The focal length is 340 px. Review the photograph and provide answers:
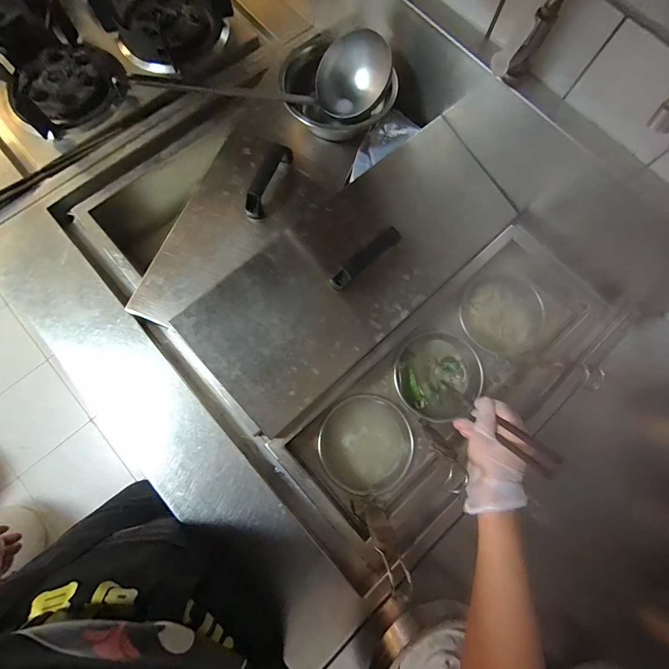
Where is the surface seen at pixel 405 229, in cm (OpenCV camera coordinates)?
(11.5, -17.0, 54.8)

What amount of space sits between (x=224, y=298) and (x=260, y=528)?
13.21 inches

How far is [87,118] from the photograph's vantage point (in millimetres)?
624

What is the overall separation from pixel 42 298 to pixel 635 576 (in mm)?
1122

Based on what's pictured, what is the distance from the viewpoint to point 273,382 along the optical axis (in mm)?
500

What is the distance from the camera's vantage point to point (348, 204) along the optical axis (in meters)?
0.55

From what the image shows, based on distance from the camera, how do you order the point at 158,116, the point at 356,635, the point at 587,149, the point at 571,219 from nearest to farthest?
the point at 356,635 < the point at 587,149 < the point at 571,219 < the point at 158,116

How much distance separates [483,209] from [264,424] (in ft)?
1.67

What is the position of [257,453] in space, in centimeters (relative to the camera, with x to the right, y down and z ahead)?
(-12.0, 18.4, 52.4)

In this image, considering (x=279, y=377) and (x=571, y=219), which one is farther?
(x=571, y=219)

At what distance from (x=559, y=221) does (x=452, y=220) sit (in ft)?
0.63

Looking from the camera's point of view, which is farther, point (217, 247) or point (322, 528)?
point (217, 247)

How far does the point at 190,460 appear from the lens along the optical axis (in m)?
0.50

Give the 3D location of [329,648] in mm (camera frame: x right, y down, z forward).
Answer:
(-6, 418, 449)

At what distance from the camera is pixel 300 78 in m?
0.58

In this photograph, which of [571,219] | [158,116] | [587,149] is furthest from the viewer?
[158,116]

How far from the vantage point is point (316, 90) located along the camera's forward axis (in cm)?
59.0

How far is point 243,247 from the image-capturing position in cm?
56.3

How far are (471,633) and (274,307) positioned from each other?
0.43 meters

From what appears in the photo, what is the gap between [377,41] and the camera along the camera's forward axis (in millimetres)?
548

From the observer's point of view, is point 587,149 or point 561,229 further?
point 561,229

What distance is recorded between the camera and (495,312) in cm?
66.0

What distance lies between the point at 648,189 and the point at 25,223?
3.175ft
